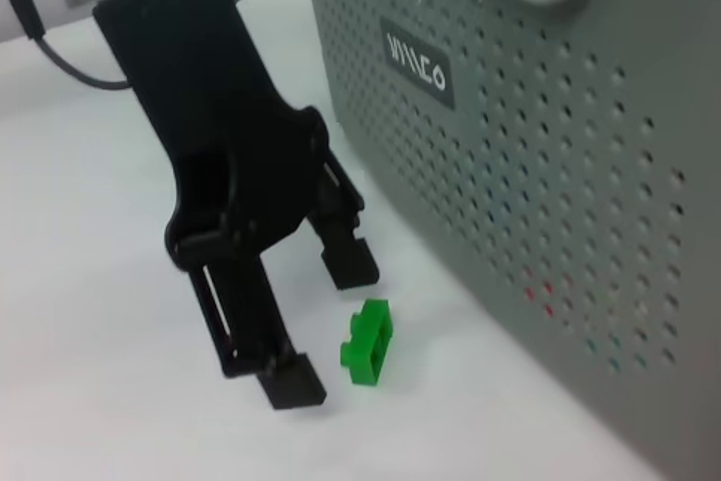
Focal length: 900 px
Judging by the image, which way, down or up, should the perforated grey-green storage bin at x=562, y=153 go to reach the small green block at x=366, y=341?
down
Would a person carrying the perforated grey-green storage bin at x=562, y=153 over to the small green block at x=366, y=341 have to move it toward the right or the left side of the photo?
left
